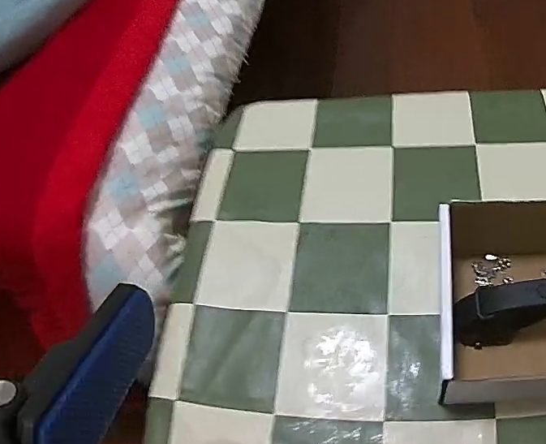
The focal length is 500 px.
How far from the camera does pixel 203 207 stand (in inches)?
17.39

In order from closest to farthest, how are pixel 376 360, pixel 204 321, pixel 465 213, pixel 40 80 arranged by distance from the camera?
1. pixel 465 213
2. pixel 376 360
3. pixel 204 321
4. pixel 40 80

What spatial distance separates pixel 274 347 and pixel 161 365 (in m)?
0.090

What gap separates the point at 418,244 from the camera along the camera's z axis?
373mm

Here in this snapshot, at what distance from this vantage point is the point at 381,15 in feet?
4.013

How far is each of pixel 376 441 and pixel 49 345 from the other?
36.2 cm

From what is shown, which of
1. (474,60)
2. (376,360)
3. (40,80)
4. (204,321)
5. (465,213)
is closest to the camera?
(465,213)

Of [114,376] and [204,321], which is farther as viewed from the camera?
[204,321]

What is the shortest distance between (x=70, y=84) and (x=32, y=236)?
192 mm

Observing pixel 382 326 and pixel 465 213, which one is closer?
pixel 465 213

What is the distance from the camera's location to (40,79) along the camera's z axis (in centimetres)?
52.7

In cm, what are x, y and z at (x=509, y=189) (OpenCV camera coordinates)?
(19.3, -2.3, 37.6)

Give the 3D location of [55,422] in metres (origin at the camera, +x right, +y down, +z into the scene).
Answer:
(-0.038, 0.035, 0.075)

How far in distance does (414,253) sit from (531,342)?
0.113 m

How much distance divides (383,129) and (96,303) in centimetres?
30.6

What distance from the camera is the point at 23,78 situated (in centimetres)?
53.4

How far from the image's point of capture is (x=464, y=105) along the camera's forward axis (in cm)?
43.5

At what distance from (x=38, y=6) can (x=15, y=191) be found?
0.901ft

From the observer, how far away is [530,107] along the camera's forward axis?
41.3cm

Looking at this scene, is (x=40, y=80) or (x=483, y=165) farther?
(x=40, y=80)

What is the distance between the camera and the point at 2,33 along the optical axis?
52.0cm

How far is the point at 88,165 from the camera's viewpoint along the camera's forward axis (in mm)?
443

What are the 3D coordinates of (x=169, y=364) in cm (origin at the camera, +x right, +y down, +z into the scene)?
(-8.2, 11.1, 36.8)
